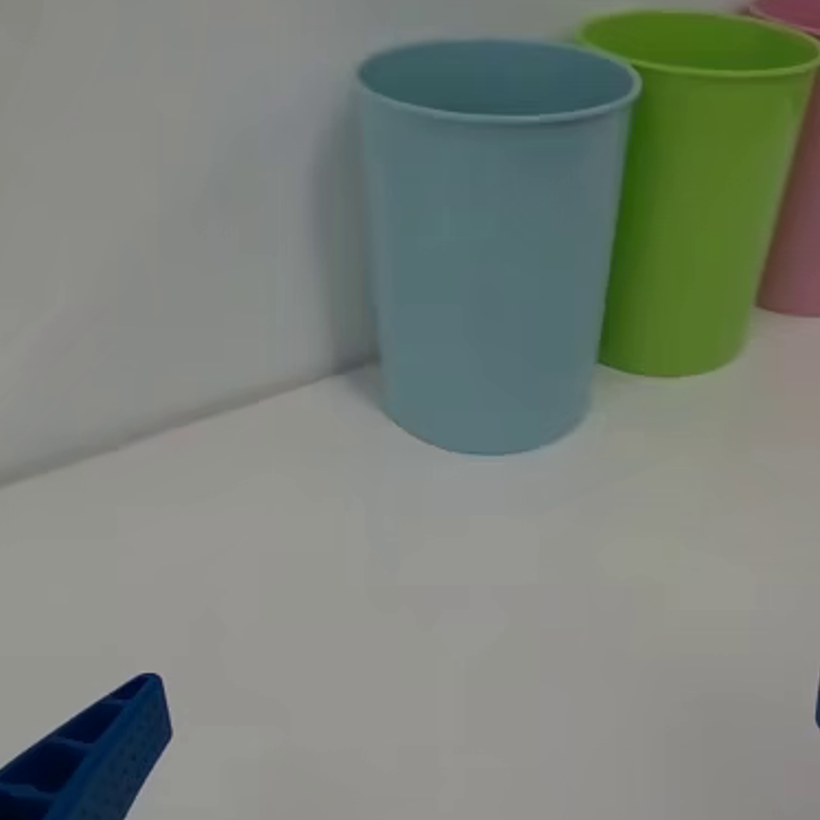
Prompt: how wide the light blue bin at x=494, y=246 is? Say it as you would aloud.
Response: six inches

